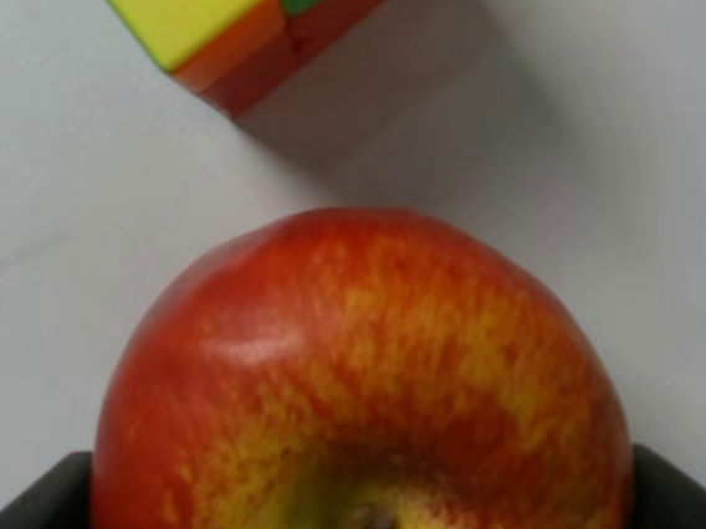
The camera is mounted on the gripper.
The image puts point (34, 29) at a depth of 159 mm.
Point (131, 4) sits 102 mm from the camera.
The depth at point (438, 108) is 165 mm.
Relative to the camera, point (684, 317) sits at a depth of 174 mm.
The actual distance between point (131, 4) and point (24, 271) is close to 84 mm.
From the viewpoint of this photo, point (523, 82) is 165 mm away.
The image puts point (24, 271) at a depth of 166 mm.
From the viewpoint of this photo, point (129, 51) is 160 mm away.
